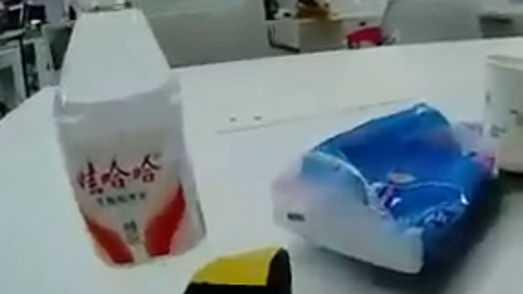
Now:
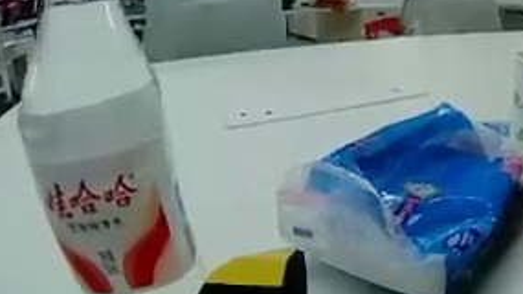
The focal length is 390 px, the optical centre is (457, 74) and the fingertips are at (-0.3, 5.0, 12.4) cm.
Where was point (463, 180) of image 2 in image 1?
[439, 170]
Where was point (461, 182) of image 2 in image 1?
[437, 171]
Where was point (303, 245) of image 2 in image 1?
[295, 231]
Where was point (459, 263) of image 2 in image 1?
[434, 238]
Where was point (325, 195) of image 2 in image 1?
[316, 182]
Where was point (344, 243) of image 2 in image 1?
[333, 224]
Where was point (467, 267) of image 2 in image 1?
[441, 243]
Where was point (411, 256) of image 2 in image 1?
[393, 232]
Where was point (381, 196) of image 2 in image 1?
[367, 181]
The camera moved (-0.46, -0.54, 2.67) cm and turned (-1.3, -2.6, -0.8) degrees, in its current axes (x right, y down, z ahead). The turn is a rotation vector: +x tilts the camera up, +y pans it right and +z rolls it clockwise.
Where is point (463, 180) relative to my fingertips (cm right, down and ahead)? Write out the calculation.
In image 1: (439, 170)
Lens distortion: small
With the camera's turn undone = (439, 170) rotated by (1.3, 2.6, 0.8) degrees = (455, 160)
Disparity in y = 160 - 180 = -20 px
Pixels from centre = 160 - 74 = 86 px
Depth = (focal length · move down - pixels from centre · move ahead) / disparity = (390 · (-0.54) - 86 · 2.67) / (-20) = (-210.6 - 229.62) / (-20) = -440.22 / (-20) = 22.0 cm
Right of the camera ≈ 0.4 cm
Down from the camera ≈ 6.2 cm
From the fingertips = (right, down, depth) - fingertips = (0.4, 6.2, 22.0) - (-0.3, 5.0, 12.4) = (0.7, 1.2, 9.6) cm
Between the fingers? no
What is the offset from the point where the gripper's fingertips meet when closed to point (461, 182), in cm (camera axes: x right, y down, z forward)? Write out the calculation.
In image 1: (437, 171)
Lens distortion: small
With the camera's turn undone = (437, 171) rotated by (1.3, 2.6, 0.8) degrees = (453, 161)
Disparity in y = 161 - 182 = -21 px
Pixels from centre = 161 - 74 = 87 px
Depth = (focal length · move down - pixels from centre · move ahead) / disparity = (390 · (-0.54) - 87 · 2.67) / (-21) = (-210.6 - 232.29) / (-21) = -442.89 / (-21) = 21.1 cm
Right of the camera ≈ 0.2 cm
Down from the camera ≈ 6.0 cm
From the fingertips = (right, down, depth) - fingertips = (0.2, 6.0, 21.1) - (-0.3, 5.0, 12.4) = (0.5, 1.0, 8.7) cm
Between the fingers? no
